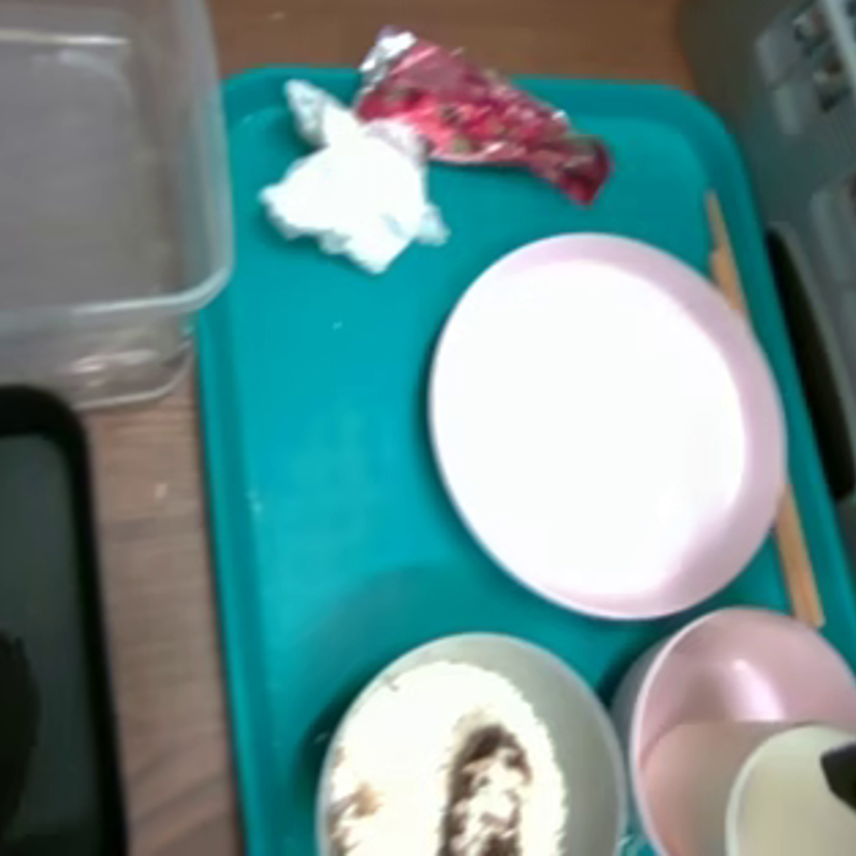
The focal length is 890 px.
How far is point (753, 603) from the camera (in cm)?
44.2
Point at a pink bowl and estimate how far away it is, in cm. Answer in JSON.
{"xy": [745, 668], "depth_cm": 40.4}
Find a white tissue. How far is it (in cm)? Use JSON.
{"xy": [348, 201], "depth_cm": 40.3}
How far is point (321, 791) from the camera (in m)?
0.327
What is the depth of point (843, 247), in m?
0.451
